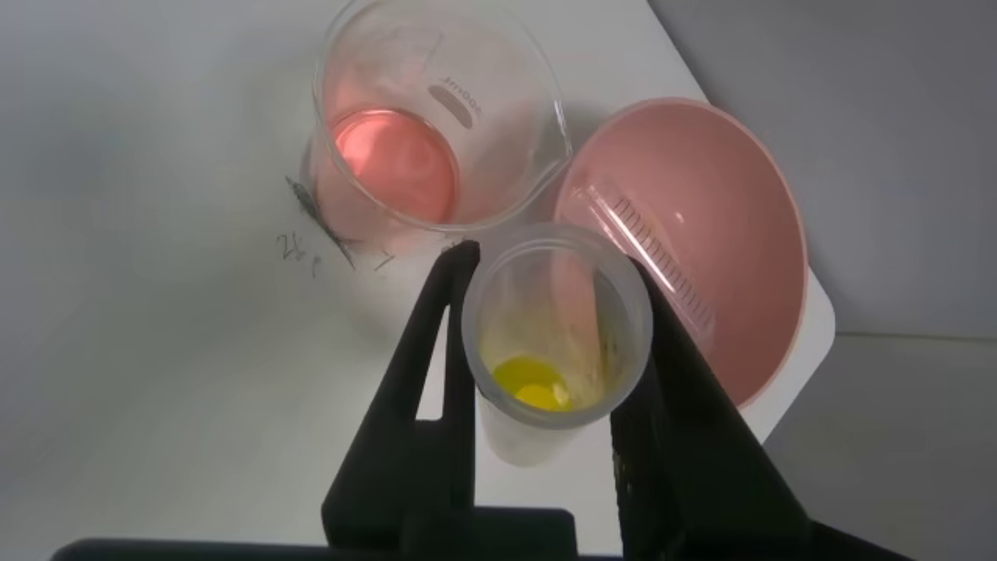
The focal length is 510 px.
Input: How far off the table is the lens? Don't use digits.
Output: Twenty-five centimetres
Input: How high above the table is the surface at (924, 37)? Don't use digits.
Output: Twelve centimetres
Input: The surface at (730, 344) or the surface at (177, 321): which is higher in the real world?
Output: The surface at (730, 344)
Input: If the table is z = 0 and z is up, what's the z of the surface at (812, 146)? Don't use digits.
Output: Five centimetres
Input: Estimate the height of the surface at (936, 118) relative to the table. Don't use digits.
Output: Eleven centimetres
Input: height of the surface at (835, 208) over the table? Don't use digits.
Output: Four centimetres
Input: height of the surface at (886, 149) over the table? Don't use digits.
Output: Eight centimetres
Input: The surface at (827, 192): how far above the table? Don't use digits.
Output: Four centimetres
